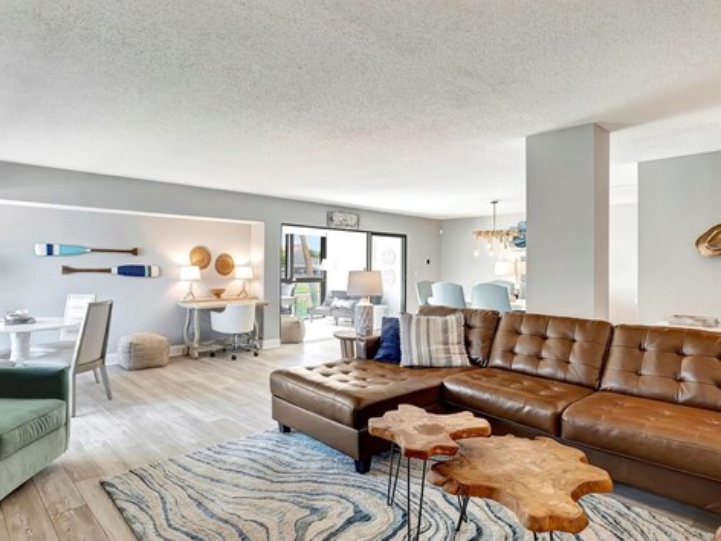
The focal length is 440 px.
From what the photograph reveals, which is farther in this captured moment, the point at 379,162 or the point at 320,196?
the point at 320,196

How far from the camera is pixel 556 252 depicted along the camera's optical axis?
377cm

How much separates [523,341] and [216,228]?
4.66 metres

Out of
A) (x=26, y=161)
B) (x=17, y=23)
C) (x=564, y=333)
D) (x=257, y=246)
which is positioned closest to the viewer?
(x=17, y=23)

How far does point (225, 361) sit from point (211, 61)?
4141 millimetres

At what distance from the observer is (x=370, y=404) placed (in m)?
2.56

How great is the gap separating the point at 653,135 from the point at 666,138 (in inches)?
7.8

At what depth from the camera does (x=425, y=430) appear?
1992 mm

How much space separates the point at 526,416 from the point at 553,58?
197 centimetres

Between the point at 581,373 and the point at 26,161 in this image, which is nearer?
the point at 581,373

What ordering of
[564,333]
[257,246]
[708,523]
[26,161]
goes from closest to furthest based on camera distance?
[708,523]
[564,333]
[26,161]
[257,246]

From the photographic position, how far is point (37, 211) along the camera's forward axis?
476 centimetres

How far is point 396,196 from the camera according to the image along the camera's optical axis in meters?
6.68

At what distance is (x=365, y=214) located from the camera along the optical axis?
26.2 feet

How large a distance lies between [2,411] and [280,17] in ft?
8.14

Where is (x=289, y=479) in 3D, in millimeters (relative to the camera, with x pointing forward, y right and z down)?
(2434, -409, 1179)

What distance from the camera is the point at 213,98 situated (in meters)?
2.76

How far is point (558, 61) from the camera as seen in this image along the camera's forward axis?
2.48 meters

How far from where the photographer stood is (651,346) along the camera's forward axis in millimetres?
2869

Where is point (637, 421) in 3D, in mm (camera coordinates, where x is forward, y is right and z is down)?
(2304, 1360, 748)

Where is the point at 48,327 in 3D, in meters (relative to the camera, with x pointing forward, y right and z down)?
(3.58, -2.73, 0.50)

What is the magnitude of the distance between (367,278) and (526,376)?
7.63 feet

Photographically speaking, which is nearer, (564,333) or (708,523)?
(708,523)
